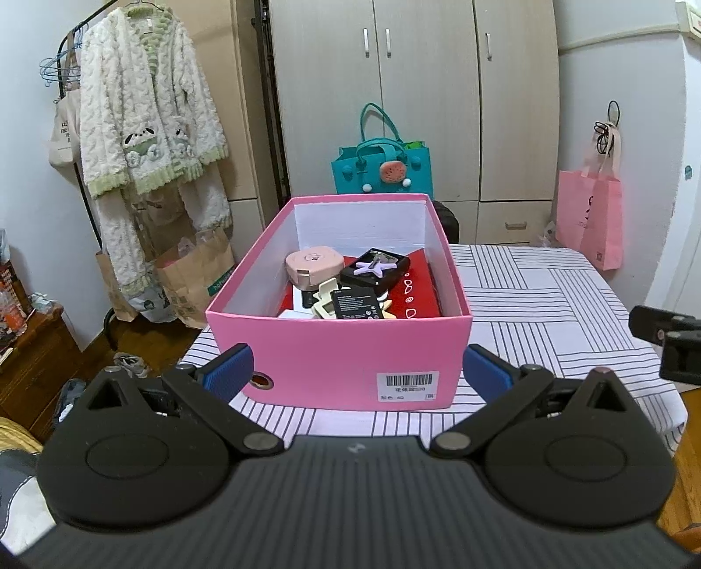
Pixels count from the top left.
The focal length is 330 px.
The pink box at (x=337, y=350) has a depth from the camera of 23.5 centimetres.
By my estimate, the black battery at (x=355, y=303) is 34.8 centimetres from the camera.
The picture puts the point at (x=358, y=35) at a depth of 87.5 centimetres.
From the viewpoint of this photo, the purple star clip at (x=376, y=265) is 40.4 centimetres away.
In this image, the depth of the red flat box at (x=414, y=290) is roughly 38.9 centimetres.
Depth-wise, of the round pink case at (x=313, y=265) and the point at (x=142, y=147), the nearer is the round pink case at (x=313, y=265).
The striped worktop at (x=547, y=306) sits 38.1 centimetres from the camera.
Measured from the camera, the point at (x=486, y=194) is 115.1 centimetres away.
